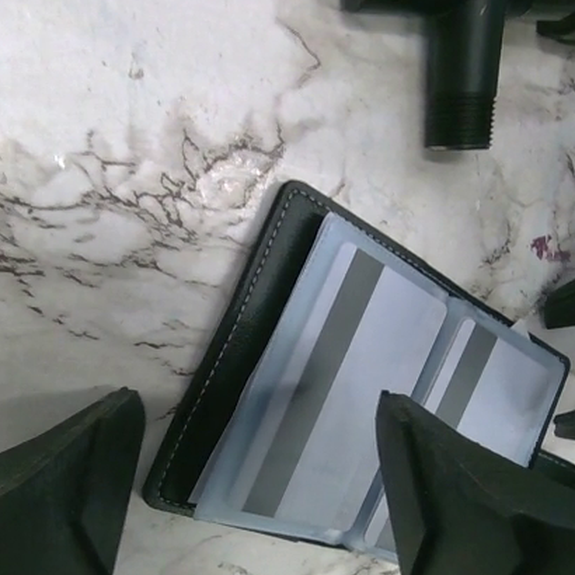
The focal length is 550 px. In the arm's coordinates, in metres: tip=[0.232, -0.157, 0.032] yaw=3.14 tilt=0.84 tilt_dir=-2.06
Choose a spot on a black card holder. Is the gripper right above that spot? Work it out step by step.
Black card holder: pixel (298, 213)
Going straight down, the gripper lands at: (238, 394)
Error right in the image ≈ 0.021 m
Error up in the image ≈ 0.052 m
Image right, in the arm's axes = (cos(yaw), sin(yaw)) = (cos(3.14), sin(3.14)) = (-1.000, 0.002)
Image up, in the arm's axes = (-sin(yaw), cos(yaw)) = (-0.002, -1.000)
Move = error right * image right + error up * image up = 0.021 * (-1.000, 0.002) + 0.052 * (-0.002, -1.000) = (-0.021, -0.052) m
Goal = tip + move = (0.232, -0.157) + (-0.021, -0.052) = (0.211, -0.209) m
Distance to move = sqrt((-0.021)^2 + (-0.052)^2) = 0.056 m
Lined up (within 0.02 m)? 0.056 >= 0.02, so no
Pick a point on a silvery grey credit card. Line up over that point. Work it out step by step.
Silvery grey credit card: pixel (366, 328)
Going straight down, the gripper lands at: (238, 394)
Error right in the image ≈ 0.043 m
Error up in the image ≈ 0.017 m
Image right, in the arm's axes = (cos(yaw), sin(yaw)) = (cos(3.14), sin(3.14)) = (-1.000, 0.002)
Image up, in the arm's axes = (-sin(yaw), cos(yaw)) = (-0.002, -1.000)
Move = error right * image right + error up * image up = 0.043 * (-1.000, 0.002) + 0.017 * (-0.002, -1.000) = (-0.043, -0.017) m
Goal = tip + move = (0.232, -0.157) + (-0.043, -0.017) = (0.189, -0.174) m
Distance to move = sqrt((-0.043)^2 + (-0.017)^2) = 0.046 m
Lined up already (within 0.02 m)? 0.046 >= 0.02, so no
